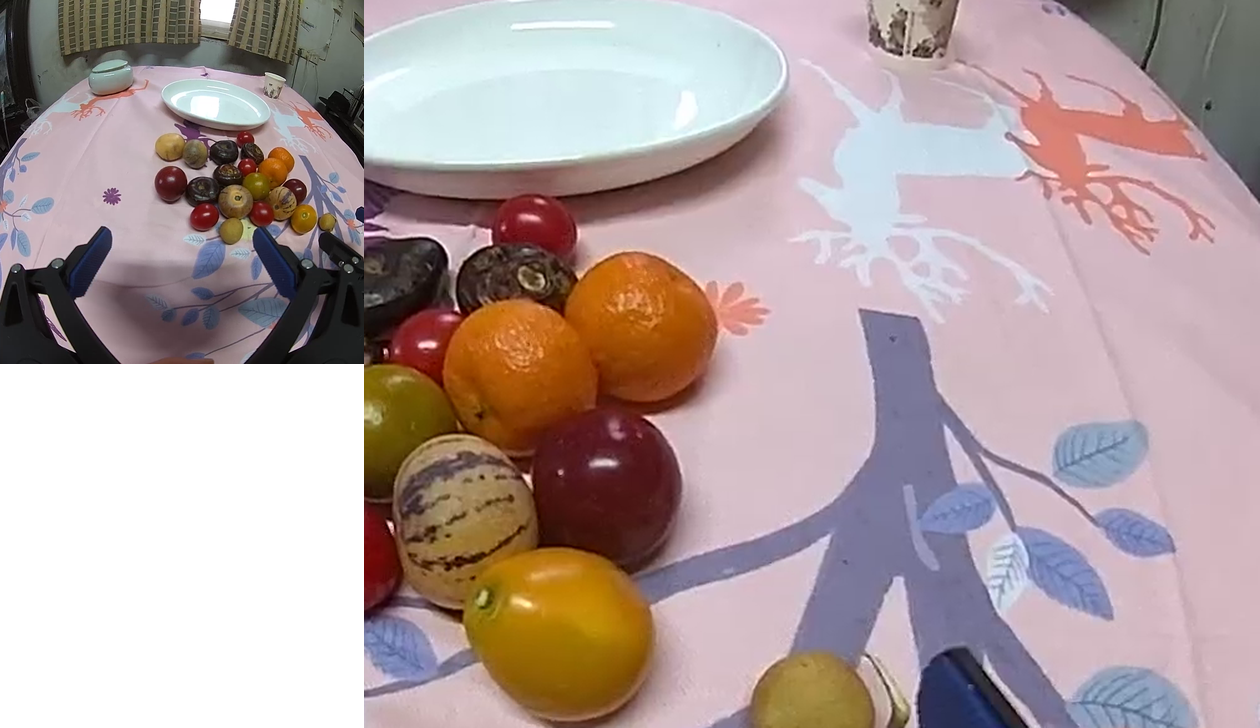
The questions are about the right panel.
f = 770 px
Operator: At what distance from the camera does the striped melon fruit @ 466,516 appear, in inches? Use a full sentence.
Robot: The estimated depth of the striped melon fruit @ 466,516 from the camera is 6.1 in.
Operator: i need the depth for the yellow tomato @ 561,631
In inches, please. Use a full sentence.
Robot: The yellow tomato @ 561,631 is at a depth of 5.6 in.
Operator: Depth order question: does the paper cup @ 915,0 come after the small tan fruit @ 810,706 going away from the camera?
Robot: Yes.
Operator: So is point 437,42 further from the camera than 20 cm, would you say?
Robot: Yes.
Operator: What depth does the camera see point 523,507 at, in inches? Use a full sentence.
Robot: The range from the camera to point 523,507 is 6.6 in.
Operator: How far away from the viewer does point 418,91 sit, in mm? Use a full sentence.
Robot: Seen from the camera, point 418,91 lies at a depth of 379 mm.
